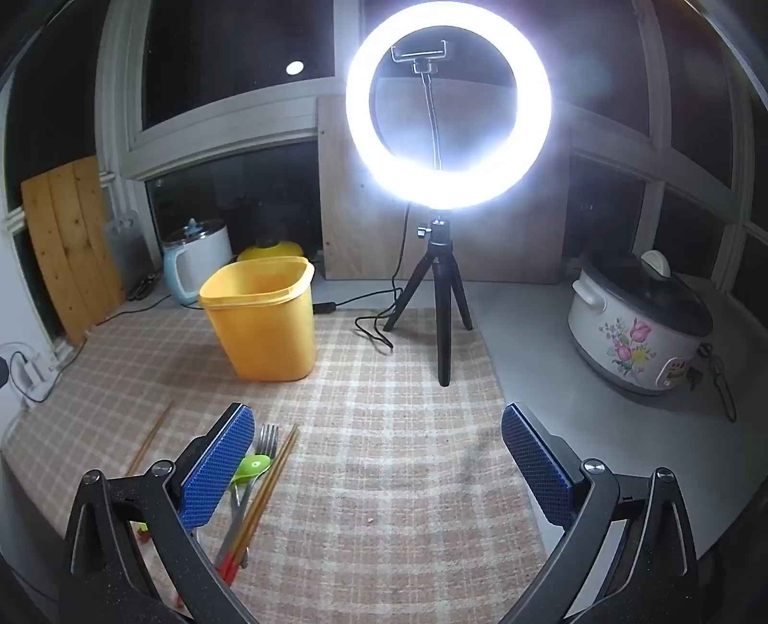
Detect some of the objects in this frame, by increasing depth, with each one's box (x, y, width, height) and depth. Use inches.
1. wooden chopstick: [218, 425, 81, 160], 8.7 in
2. green spoon: [230, 455, 41, 30], 10.5 in
3. metal fork: [215, 424, 64, 145], 11.9 in
4. yellow plastic container: [198, 257, 118, 124], 12.4 in
5. ring light: [346, 1, 206, 209], 13.0 in
6. white electric kettle: [163, 219, 69, 86], 21.4 in
7. wooden board: [318, 81, 251, 202], 23.1 in

